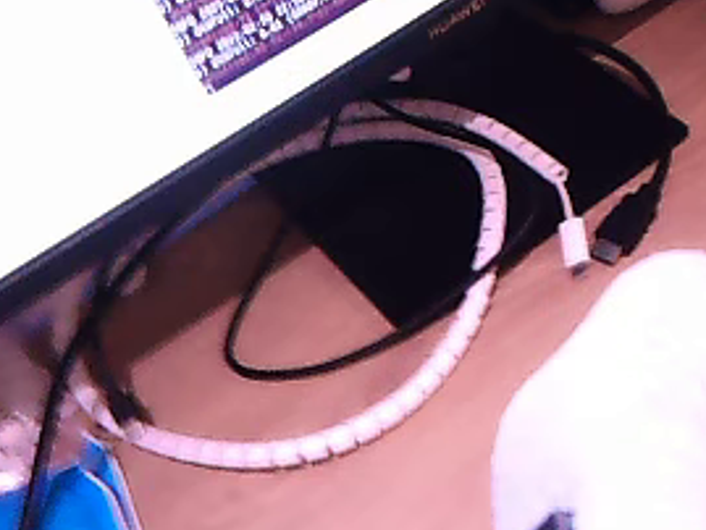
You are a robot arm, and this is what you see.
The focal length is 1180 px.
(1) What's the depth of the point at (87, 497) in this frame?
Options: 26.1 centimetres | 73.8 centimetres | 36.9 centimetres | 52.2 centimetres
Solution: 52.2 centimetres
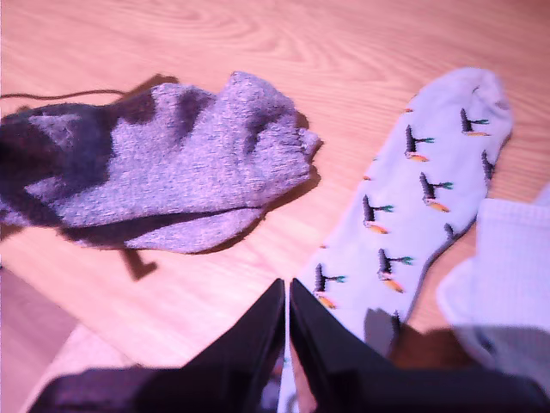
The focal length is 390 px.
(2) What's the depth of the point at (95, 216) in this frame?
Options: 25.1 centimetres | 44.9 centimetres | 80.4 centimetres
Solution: 25.1 centimetres
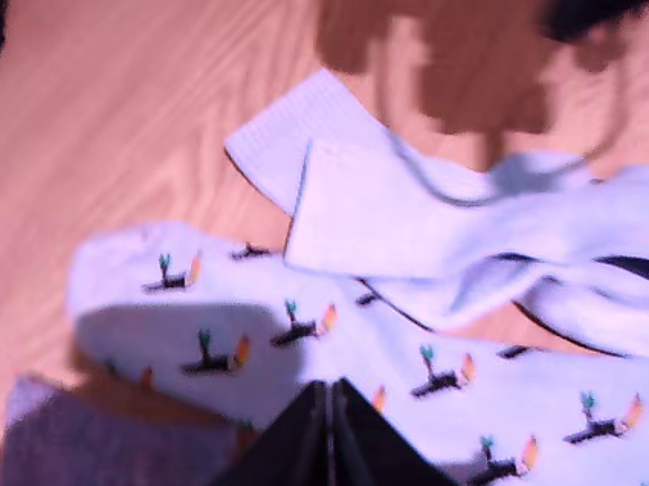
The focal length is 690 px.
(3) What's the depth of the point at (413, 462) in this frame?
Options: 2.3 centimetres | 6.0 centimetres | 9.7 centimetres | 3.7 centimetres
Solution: 9.7 centimetres
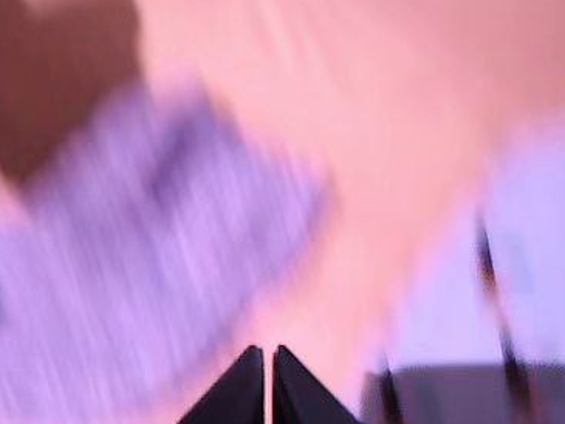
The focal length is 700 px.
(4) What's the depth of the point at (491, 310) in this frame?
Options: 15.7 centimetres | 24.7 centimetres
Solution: 24.7 centimetres
